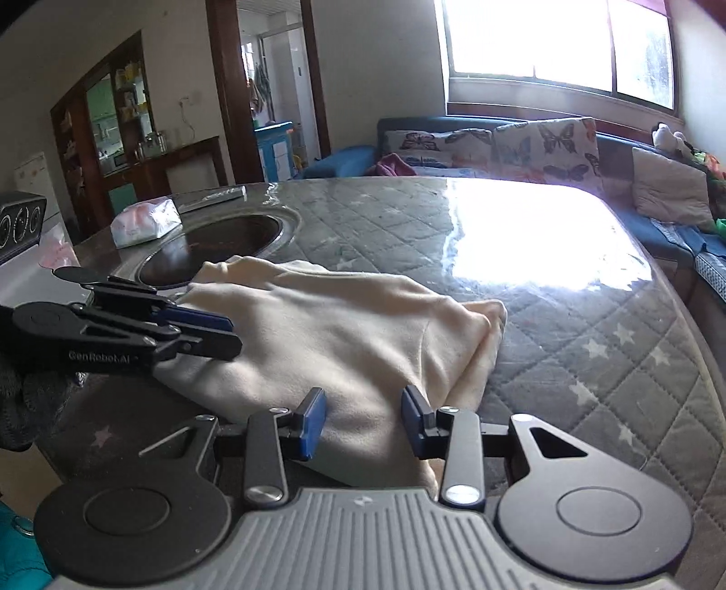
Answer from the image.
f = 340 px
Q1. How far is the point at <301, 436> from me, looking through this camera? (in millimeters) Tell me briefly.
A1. Roughly 93 mm.

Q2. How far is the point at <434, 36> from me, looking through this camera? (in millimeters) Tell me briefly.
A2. Roughly 1497 mm.

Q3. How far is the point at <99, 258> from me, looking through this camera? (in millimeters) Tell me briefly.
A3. Roughly 529 mm.

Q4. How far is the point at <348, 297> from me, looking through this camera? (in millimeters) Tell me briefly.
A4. Roughly 250 mm.

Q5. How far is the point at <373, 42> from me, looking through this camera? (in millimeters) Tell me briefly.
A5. Roughly 1618 mm.

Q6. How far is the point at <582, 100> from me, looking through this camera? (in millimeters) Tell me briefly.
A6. Roughly 1828 mm.

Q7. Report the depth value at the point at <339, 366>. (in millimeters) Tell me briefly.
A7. Close to 182 mm.

